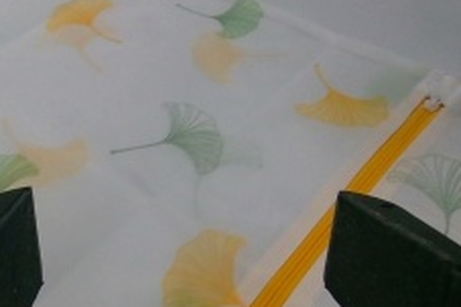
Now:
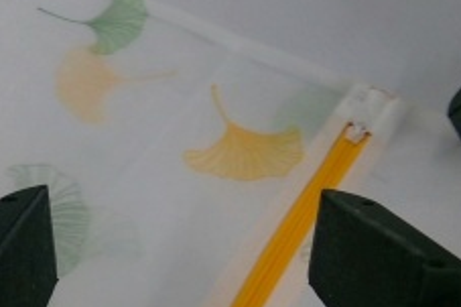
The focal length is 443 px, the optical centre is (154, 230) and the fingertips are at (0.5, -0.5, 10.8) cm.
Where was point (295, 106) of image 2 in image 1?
[382, 83]
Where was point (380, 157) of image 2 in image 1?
[453, 124]
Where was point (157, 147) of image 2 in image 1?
[274, 100]
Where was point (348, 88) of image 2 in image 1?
[427, 72]
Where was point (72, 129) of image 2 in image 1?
[207, 84]
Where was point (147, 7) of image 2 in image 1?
[262, 9]
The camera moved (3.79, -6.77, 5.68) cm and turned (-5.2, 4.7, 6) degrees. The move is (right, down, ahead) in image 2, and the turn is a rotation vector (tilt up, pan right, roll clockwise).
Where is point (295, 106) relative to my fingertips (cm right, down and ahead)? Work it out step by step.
Match in image 1: (382, 83)
Lens distortion: small
Without the rotation = (382, 83) rotated by (5.2, -4.7, -6) degrees = (327, 22)
Shift in y = 22 - 106 = -84 px
Pixels from centre = 22 - 230 = -208 px
Depth = (focal length × move down - pixels from centre × move ahead) / shift = (443 × (-6.77) - (-208) × 5.68) / (-84) = (-2999.11 - (-1181.44)) / (-84) = -1817.67 / (-84) = 21.6 cm
Right of the camera = (x - centre x) × depth / focal length = (295 - 154) × 21.6 / 443 = 6.9 cm
Down from the camera = (y - centre y) × depth / focal length = (106 - 230) × 21.6 / 443 = -6.0 cm
From the fingertips = (right, down, depth) - fingertips = (6.9, -6.0, 21.6) - (0.5, -0.5, 10.8) = (6.4, -5.5, 10.8) cm
Would the fingertips close on that exact spot? no
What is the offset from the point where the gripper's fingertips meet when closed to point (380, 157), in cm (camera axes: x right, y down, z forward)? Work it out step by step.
Match in image 1: (453, 124)
Lens distortion: small
Without the rotation = (453, 124) rotated by (5.2, -4.7, -6) degrees = (396, 58)
Shift in y = 58 - 157 = -99 px
Pixels from centre = 58 - 230 = -172 px
Depth = (focal length × move down - pixels from centre × move ahead) / shift = (443 × (-6.77) - (-172) × 5.68) / (-99) = (-2999.11 - (-976.96)) / (-99) = -2022.15 / (-99) = 20.4 cm
Right of the camera = (x - centre x) × depth / focal length = (380 - 154) × 20.4 / 443 = 10.4 cm
Down from the camera = (y - centre y) × depth / focal length = (157 - 230) × 20.4 / 443 = -3.4 cm
From the fingertips = (right, down, depth) - fingertips = (10.4, -3.4, 20.4) - (0.5, -0.5, 10.8) = (9.9, -2.9, 9.6) cm
Would the fingertips close on that exact spot? no
